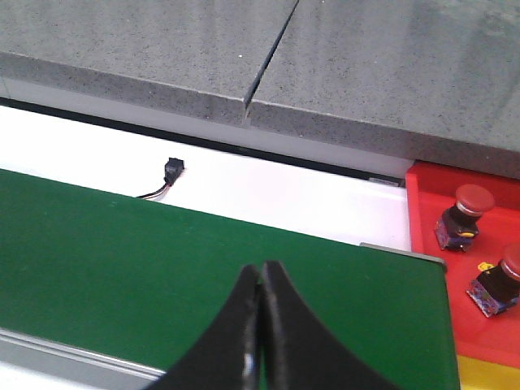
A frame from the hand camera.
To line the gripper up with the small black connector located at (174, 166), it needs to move 4.5 in to the left.
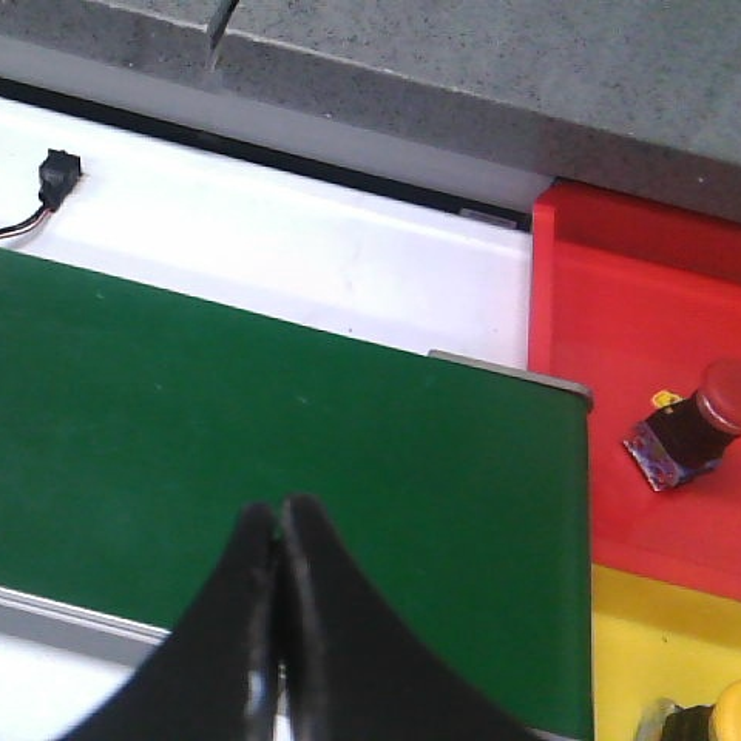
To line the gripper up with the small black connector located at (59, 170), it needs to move 5.4 in to the left.
